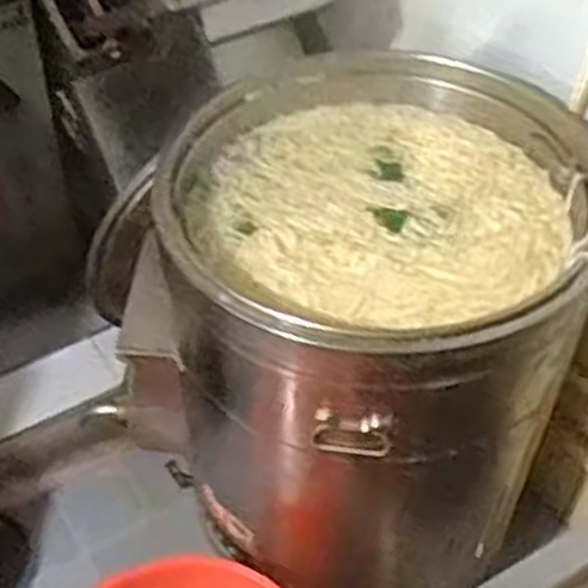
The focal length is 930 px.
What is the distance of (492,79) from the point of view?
1244 mm

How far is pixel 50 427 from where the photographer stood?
1530 millimetres

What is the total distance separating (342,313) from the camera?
1036mm

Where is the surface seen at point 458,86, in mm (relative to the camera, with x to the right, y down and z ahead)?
(212, -269, 1265)

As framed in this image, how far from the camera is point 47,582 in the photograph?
57.38 inches

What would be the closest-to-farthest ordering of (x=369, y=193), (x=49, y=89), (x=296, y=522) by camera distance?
(x=369, y=193) → (x=296, y=522) → (x=49, y=89)

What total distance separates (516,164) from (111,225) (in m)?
0.567

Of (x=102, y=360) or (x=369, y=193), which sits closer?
(x=369, y=193)

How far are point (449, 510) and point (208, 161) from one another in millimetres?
559

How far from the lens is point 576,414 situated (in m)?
1.440

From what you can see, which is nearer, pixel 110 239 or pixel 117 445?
pixel 110 239

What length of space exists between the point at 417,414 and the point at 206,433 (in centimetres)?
35.0

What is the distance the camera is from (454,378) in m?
1.040

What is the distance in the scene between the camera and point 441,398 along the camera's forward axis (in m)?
1.056

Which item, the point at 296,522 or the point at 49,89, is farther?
the point at 49,89

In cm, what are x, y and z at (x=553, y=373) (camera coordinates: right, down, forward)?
(29.2, 9.2, 108.7)

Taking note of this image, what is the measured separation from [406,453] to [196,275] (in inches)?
12.59

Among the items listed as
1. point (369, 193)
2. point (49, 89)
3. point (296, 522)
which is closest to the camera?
point (369, 193)

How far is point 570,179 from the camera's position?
3.809 ft

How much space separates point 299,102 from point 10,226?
678mm

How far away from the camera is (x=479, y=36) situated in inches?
53.99

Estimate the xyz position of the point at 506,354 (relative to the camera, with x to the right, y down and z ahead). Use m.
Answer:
(0.226, 0.066, 1.030)

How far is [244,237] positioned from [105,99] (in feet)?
1.446
